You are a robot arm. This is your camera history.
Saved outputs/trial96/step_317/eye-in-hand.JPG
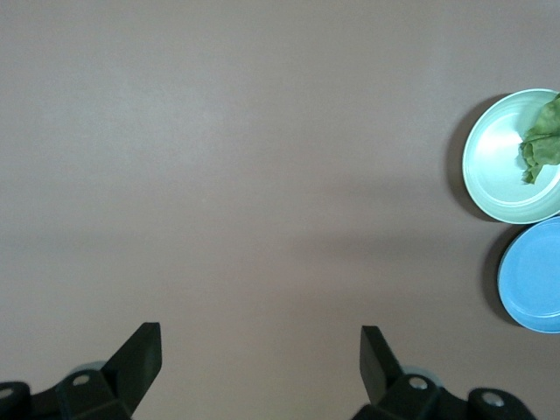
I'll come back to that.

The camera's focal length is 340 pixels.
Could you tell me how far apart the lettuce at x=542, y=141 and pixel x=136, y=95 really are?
23.9 in
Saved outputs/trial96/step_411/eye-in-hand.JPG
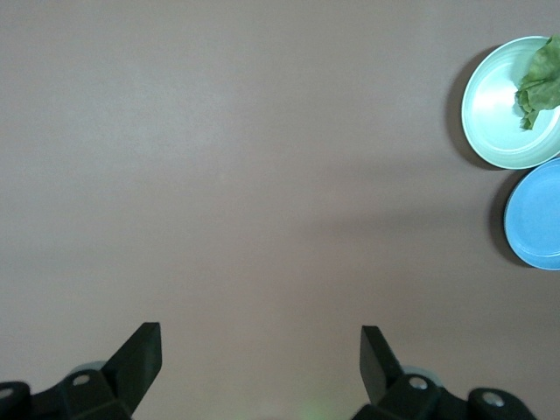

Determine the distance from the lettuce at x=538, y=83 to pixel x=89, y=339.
34.7 in
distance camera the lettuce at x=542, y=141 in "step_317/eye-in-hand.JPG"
19.6 in
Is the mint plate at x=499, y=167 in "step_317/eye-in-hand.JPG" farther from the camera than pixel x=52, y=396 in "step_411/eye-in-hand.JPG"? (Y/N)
Y
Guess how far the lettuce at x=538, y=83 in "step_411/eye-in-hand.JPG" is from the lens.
20.5 in
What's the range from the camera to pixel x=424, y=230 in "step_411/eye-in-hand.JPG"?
23.2 in
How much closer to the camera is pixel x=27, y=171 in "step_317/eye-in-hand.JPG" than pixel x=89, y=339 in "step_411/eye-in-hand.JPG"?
4.4 in
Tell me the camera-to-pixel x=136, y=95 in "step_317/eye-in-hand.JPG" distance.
19.6 in
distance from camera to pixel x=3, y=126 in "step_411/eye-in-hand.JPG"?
21.5 in
